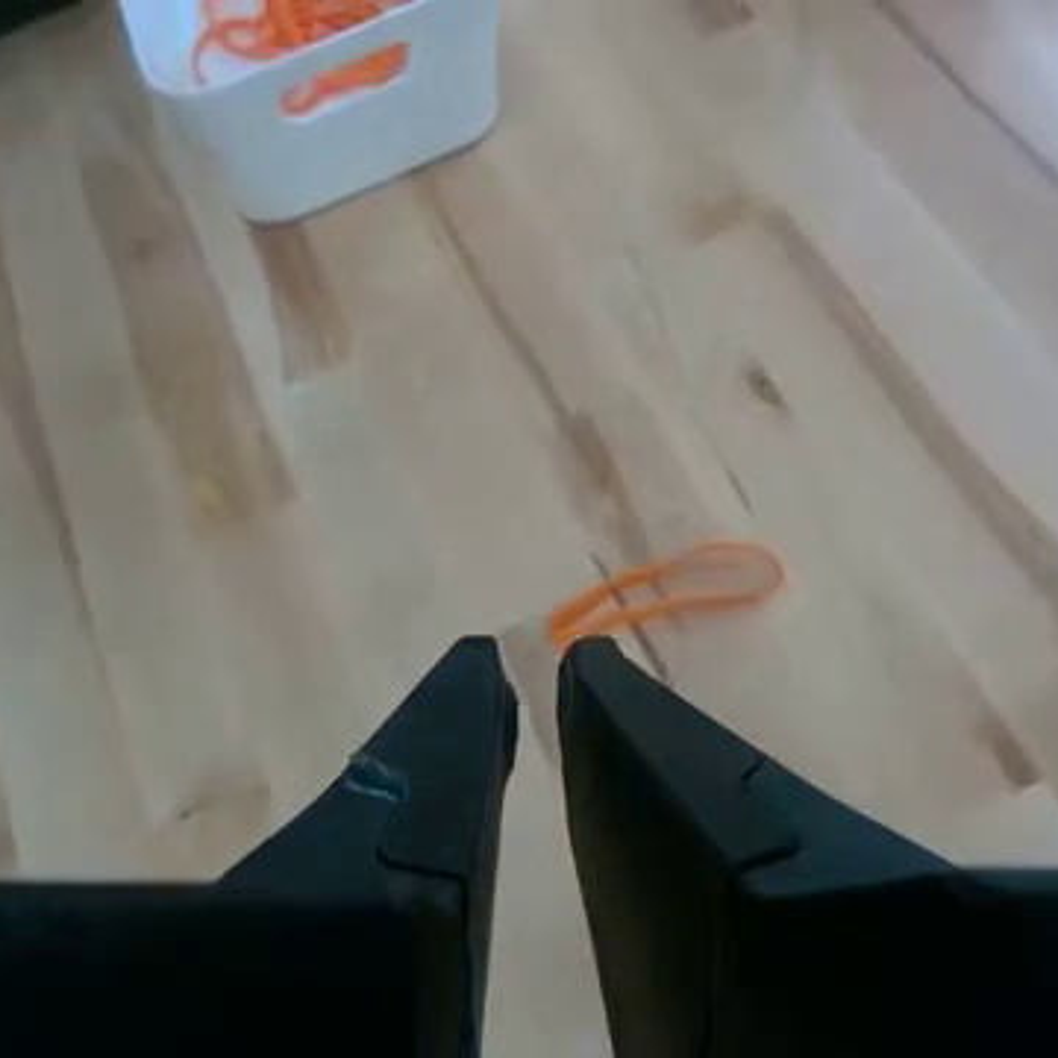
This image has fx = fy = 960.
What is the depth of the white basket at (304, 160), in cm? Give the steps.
True size ≈ 13.5 cm
Edge pixels: (168, 111), (495, 111)
Apparent size = 495 − 168 = 327 px
Depth = focal length × true size / apparent size = 960 × 13.5 / 327 = 39.6 cm
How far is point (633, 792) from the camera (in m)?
0.077
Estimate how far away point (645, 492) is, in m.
0.338
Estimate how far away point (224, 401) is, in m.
0.383
